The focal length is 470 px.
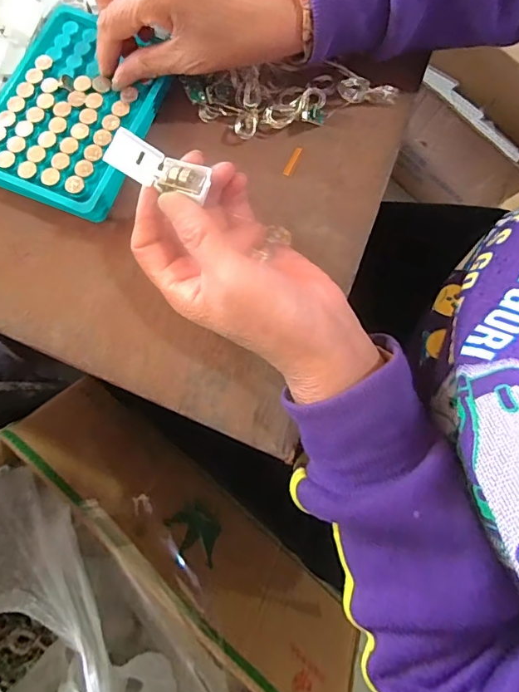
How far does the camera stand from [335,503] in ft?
0.867

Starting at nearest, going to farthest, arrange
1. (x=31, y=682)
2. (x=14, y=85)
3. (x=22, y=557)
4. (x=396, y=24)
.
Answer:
1. (x=396, y=24)
2. (x=14, y=85)
3. (x=22, y=557)
4. (x=31, y=682)

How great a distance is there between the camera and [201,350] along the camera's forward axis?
0.285 meters

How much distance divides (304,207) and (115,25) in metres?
0.155

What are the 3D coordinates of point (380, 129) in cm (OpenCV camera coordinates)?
(7.8, -14.9, 29.6)

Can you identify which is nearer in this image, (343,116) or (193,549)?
(343,116)

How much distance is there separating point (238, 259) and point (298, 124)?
13.3cm

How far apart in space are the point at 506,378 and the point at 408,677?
0.154 metres

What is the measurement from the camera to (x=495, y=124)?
1035 millimetres

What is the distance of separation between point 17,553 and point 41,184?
11.55 inches

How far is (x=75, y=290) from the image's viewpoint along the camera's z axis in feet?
0.928

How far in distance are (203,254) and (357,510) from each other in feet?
0.470

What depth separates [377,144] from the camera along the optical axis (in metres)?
0.294

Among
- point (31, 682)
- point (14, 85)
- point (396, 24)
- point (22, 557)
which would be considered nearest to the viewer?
point (396, 24)

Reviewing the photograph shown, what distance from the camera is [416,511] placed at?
0.247m

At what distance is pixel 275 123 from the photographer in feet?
0.934

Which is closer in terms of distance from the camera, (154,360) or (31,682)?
(154,360)

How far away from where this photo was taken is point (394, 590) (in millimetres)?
267

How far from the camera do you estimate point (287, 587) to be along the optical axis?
578 mm

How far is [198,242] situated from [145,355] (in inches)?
3.49

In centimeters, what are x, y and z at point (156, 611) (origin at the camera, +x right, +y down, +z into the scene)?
(-9.8, 21.7, 47.5)

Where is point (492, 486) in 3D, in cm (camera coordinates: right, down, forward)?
(9.7, 5.2, 23.4)

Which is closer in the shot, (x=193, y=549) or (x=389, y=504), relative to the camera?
(x=389, y=504)
